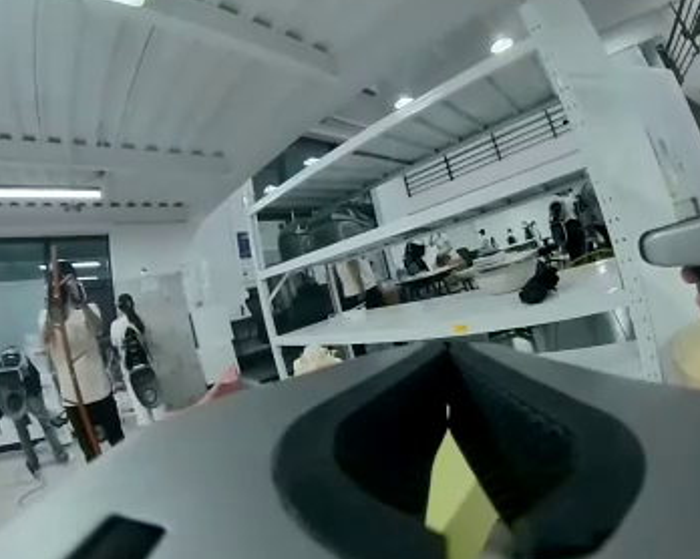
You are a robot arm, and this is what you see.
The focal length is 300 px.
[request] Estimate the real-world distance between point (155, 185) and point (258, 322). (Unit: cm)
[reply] approx. 240 cm
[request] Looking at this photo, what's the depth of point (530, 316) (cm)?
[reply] approx. 86 cm
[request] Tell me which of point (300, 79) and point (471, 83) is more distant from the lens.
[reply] point (300, 79)
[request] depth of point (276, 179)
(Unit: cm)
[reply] approx. 685 cm
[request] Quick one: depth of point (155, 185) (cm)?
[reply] approx. 370 cm
